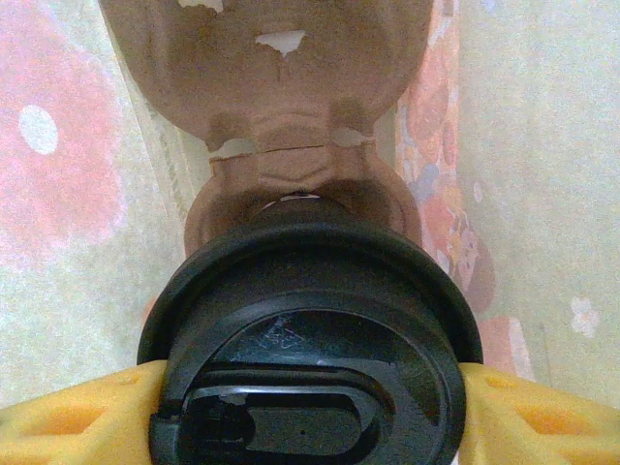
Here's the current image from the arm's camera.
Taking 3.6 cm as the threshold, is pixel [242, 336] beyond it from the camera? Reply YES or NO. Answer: YES
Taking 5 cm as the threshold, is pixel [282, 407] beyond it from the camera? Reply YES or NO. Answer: YES
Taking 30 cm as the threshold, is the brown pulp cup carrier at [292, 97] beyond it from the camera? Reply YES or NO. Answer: NO
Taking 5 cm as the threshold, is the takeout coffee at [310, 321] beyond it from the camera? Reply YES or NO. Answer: YES
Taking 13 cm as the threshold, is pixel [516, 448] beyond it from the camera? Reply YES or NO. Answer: NO
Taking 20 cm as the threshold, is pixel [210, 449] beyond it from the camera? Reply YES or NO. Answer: NO
